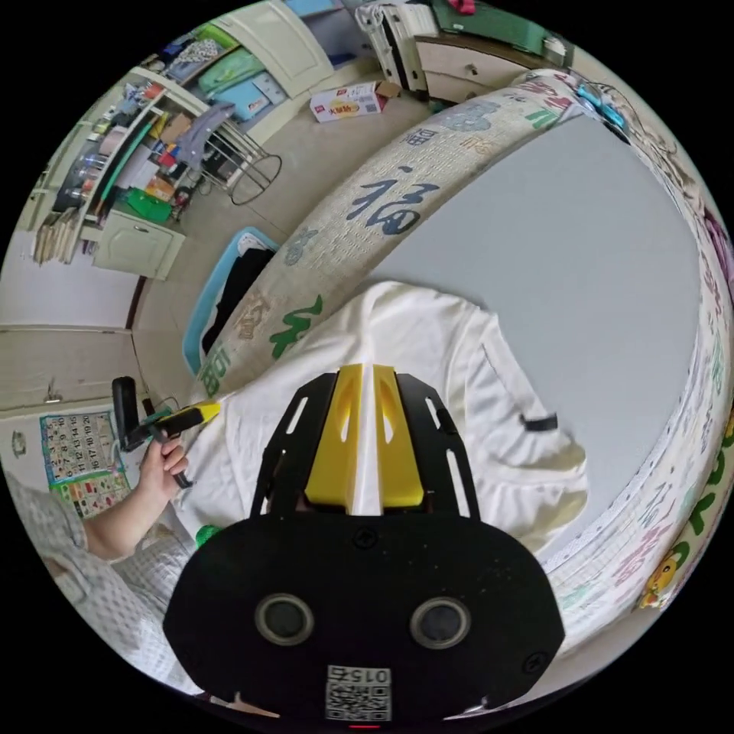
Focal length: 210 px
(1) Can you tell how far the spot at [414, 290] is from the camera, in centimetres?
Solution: 16.8
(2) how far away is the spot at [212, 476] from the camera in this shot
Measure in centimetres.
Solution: 25.7
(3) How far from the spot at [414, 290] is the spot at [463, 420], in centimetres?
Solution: 11.4
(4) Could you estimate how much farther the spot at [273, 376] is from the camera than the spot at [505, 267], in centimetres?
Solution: 6.0
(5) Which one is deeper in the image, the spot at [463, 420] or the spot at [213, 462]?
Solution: spot at [213, 462]
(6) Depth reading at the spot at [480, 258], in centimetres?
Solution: 15.5
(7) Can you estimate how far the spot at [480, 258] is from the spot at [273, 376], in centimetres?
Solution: 22.9
